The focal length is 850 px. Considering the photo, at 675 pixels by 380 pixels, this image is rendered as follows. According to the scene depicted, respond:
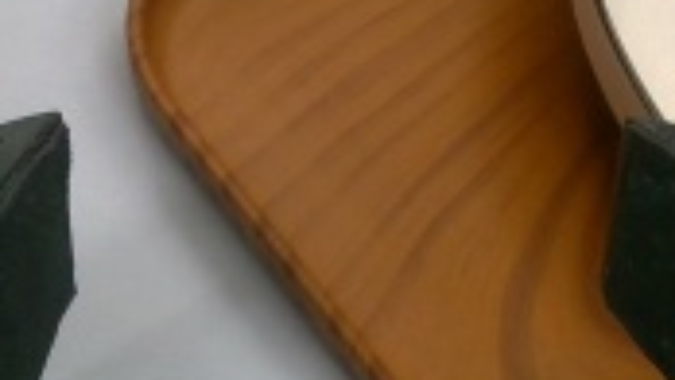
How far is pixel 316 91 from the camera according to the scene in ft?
0.61

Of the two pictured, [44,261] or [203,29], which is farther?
[203,29]

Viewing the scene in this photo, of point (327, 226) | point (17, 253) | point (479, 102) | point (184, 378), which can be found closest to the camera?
point (17, 253)

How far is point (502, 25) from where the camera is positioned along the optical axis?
0.21m

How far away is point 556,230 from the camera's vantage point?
0.620 ft

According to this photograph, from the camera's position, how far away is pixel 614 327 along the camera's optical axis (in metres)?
0.18

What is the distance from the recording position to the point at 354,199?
0.18 metres

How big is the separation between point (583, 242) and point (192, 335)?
0.09m

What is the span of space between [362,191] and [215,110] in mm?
35

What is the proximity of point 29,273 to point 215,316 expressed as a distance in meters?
0.07

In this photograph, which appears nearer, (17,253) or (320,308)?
(17,253)

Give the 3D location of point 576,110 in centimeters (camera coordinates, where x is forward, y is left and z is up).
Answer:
(20.8, -5.7, 1.9)

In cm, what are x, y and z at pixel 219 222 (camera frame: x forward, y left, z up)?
(16.7, 2.4, -0.6)

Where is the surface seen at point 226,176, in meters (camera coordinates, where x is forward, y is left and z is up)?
(0.161, 0.022, 0.003)

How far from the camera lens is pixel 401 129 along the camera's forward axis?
0.619 feet

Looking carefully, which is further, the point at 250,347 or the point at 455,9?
the point at 455,9

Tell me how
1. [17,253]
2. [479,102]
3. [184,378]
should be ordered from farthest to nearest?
[479,102], [184,378], [17,253]

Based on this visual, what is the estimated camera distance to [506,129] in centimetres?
19.8

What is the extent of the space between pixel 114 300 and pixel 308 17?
0.264 feet

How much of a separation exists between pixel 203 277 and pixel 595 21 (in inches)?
3.90

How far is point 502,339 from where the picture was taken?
0.17 meters

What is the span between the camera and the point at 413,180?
184 mm

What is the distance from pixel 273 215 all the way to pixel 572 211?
6.9 centimetres
